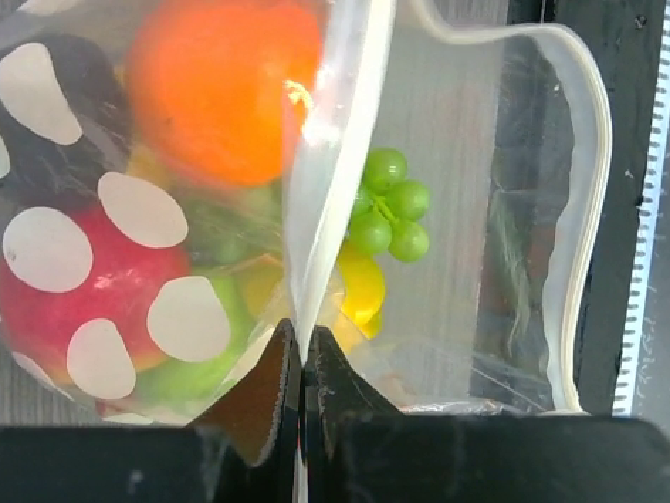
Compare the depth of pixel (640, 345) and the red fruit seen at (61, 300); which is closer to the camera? red fruit seen at (61, 300)
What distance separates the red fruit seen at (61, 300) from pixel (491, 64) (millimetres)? 317
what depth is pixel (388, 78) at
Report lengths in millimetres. 358
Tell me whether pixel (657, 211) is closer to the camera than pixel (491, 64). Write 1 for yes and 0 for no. 0
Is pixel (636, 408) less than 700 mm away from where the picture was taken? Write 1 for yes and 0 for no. 1
